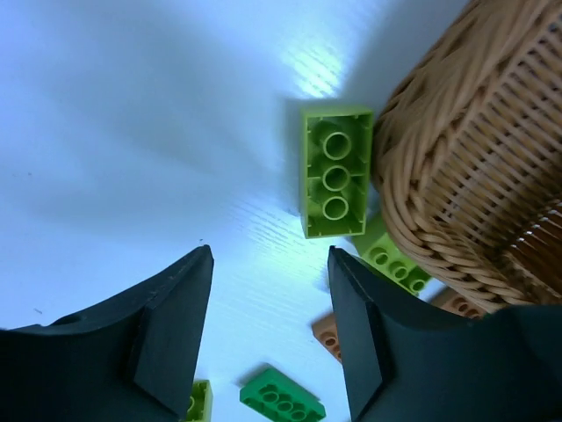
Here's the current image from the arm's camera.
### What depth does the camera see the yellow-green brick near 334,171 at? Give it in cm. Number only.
17.0

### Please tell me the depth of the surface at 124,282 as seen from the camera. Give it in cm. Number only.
20.7

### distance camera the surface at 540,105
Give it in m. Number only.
0.178

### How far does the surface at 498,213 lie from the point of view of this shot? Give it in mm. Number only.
203

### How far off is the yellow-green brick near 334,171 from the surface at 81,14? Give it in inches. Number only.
5.2

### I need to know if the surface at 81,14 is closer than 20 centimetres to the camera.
yes

